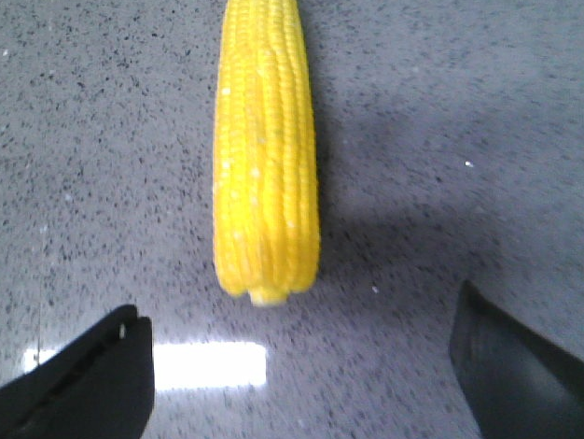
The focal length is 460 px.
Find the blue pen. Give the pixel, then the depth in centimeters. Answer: I can't tell, because I don't see any blue pen.
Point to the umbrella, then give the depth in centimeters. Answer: I can't tell, because I don't see any umbrella.
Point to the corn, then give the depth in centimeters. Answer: [265, 154], 20.8 cm
